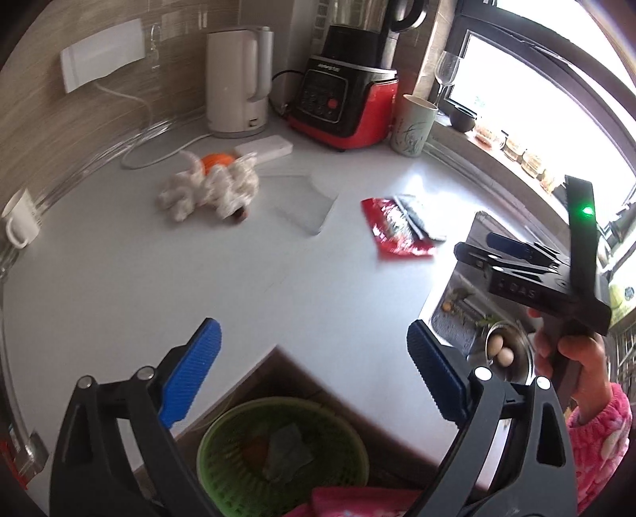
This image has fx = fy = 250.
> As seen in the photo, which lies farther from the camera: the point at 412,87 or the white kettle at 237,84?
The point at 412,87.
> depth of the point at 250,268
28.5 centimeters.
> From this vantage point, how far off is the green basket at 223,449?
33.0 centimeters.
> What is the direct line distance between the white kettle at 237,84 and the point at 340,103?
20.8 centimeters.
> For the point at 340,103 and the point at 241,320, which is farther from the camera?
The point at 340,103.
> In this image, which is closer: the point at 231,121 or the point at 387,353?
The point at 387,353.
> Work out how far the point at 290,235 is from the camera's viewpoint.
32.3 centimeters.
